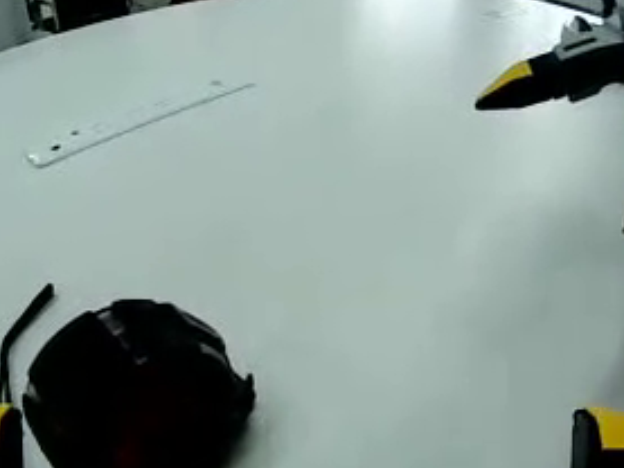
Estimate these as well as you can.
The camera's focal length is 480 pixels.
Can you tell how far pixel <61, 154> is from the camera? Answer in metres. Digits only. 0.447
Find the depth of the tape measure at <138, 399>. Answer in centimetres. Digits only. 15.3
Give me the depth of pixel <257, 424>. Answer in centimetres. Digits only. 22.6
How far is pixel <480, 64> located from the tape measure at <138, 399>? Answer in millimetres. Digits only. 752
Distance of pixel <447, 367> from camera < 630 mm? Yes
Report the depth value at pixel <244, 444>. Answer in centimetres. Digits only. 21.6
